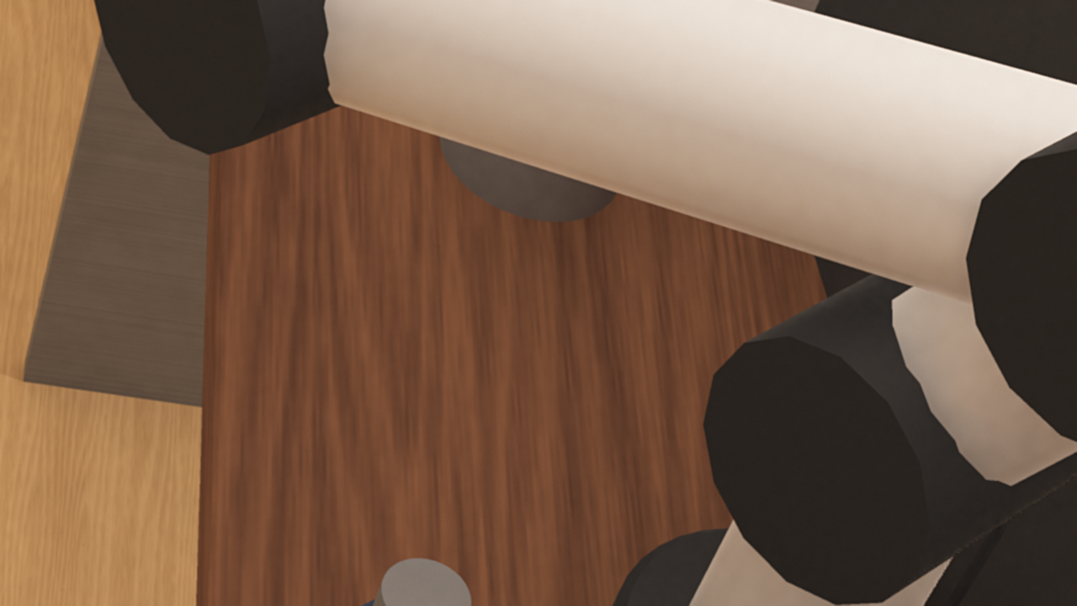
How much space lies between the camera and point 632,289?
1233mm

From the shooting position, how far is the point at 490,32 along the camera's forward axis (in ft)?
3.057

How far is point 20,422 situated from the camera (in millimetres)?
1991

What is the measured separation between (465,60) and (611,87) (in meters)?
0.054

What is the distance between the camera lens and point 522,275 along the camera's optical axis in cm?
122.0

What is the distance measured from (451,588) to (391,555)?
0.160 metres

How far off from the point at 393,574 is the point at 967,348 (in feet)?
0.652

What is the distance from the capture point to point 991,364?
0.889 meters

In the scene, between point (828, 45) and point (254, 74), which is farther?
point (254, 74)

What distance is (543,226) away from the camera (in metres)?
1.244

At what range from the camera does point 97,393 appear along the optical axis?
79.86 inches

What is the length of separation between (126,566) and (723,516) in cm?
85.5

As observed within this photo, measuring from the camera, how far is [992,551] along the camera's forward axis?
3.634 feet

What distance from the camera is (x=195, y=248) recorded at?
1932 mm

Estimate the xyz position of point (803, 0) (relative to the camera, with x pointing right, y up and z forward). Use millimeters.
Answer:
(166, 190, 1805)

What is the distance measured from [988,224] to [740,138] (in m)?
0.087

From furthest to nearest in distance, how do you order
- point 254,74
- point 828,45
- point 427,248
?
point 427,248 → point 254,74 → point 828,45

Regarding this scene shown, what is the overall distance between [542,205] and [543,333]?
6.8 centimetres

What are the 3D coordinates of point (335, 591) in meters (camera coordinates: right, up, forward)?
(-0.076, -0.107, 1.074)

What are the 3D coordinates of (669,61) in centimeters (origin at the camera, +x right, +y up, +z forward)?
(4.1, 7.6, 90.3)

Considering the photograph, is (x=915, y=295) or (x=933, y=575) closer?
(x=915, y=295)

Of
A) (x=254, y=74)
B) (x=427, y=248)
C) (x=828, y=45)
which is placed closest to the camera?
(x=828, y=45)
